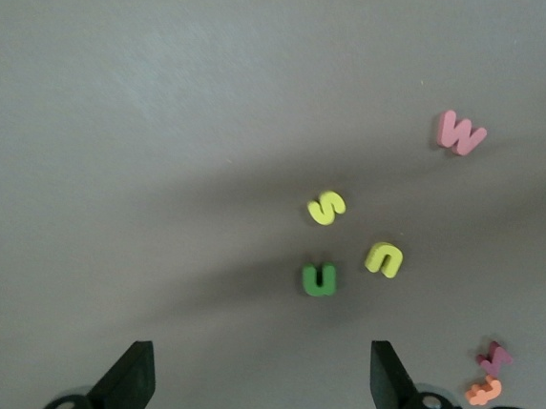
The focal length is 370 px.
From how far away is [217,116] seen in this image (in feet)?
0.813

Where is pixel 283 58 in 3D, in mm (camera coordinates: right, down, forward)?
(7, -96, 243)

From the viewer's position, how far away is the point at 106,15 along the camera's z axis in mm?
230

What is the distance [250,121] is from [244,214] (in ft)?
0.212

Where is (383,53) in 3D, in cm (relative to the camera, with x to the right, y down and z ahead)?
(7.5, -10.2, 24.8)

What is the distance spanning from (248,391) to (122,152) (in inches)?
8.11

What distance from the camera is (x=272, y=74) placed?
24.5 centimetres

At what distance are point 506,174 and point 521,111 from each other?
0.048 m

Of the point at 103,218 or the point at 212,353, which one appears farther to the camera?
the point at 212,353

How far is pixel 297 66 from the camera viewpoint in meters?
0.245

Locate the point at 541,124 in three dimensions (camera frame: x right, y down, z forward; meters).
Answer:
(0.201, -0.060, 0.268)

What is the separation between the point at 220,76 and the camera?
24.3 cm

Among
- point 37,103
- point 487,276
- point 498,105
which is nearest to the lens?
point 37,103

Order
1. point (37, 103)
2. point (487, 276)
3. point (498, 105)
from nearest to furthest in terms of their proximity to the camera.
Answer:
point (37, 103)
point (498, 105)
point (487, 276)

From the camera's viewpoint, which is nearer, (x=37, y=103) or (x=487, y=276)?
(x=37, y=103)

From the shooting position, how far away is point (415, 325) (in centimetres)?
29.4

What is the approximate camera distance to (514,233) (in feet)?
0.933

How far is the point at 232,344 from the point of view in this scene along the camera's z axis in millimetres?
284

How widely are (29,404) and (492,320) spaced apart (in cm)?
37.0

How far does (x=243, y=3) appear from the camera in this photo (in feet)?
0.770

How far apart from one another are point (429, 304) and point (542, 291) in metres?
0.101

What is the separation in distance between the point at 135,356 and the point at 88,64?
18.5 cm

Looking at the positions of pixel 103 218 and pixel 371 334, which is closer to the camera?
pixel 103 218
